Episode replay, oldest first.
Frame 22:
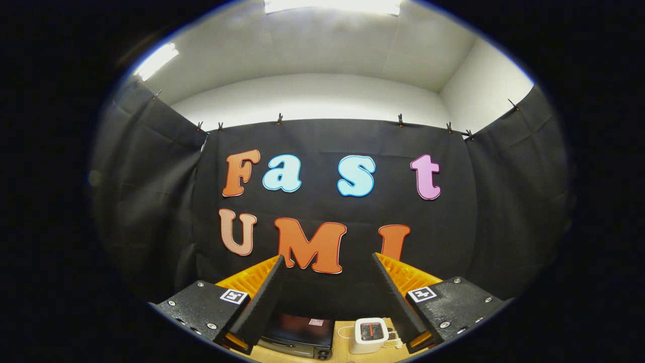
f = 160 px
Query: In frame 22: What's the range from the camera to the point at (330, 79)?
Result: 164.8 centimetres
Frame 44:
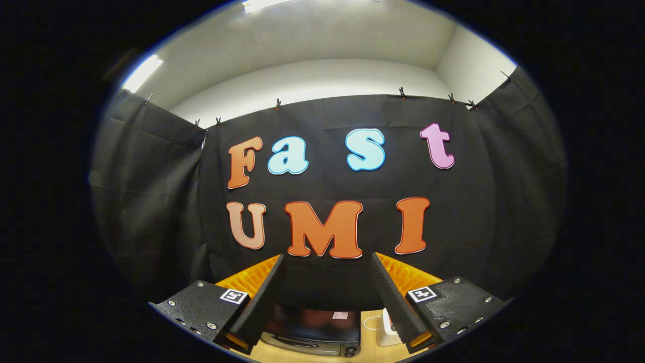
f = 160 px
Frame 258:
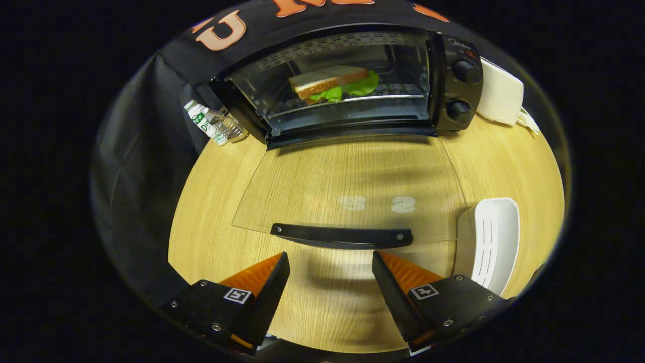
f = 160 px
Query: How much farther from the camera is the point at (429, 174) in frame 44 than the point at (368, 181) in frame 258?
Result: 45.9 centimetres
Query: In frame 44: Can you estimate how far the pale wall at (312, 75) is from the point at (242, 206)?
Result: 170.4 centimetres
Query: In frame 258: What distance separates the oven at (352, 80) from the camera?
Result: 16.6 centimetres
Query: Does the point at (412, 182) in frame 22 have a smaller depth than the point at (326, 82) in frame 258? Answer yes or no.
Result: no
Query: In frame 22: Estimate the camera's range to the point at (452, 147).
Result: 79.6 centimetres
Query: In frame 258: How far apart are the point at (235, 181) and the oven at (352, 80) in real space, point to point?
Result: 28.7 centimetres
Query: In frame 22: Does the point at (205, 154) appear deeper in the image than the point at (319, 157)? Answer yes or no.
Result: yes
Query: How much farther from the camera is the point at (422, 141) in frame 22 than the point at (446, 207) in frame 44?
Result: 21.1 centimetres
